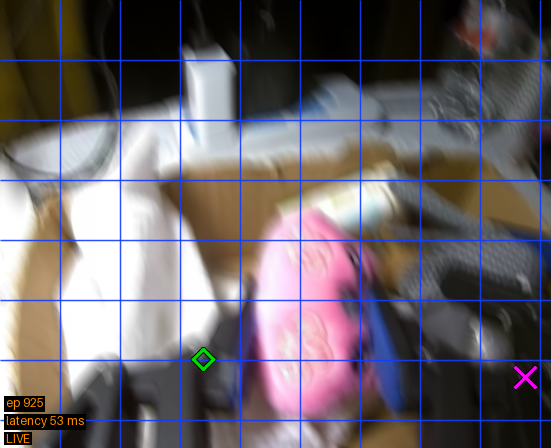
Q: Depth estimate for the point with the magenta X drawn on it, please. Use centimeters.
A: 5.7 centimetres
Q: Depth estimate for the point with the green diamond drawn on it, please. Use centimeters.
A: 7.7 centimetres
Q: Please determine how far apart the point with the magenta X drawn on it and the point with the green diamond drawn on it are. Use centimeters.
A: 8.8 centimetres
